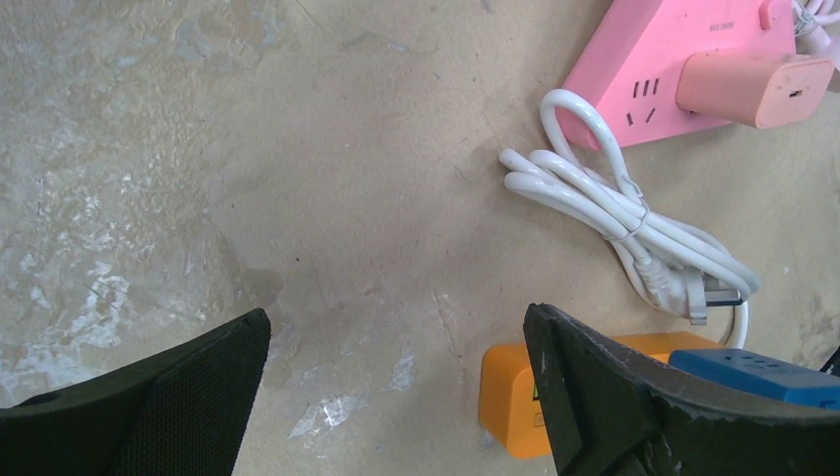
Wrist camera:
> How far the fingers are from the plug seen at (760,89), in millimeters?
175 millimeters
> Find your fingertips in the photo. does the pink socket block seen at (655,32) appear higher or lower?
higher
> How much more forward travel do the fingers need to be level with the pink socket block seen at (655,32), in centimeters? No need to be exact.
12 centimeters
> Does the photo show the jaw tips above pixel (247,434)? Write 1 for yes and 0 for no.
1
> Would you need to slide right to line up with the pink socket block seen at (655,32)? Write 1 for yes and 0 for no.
1
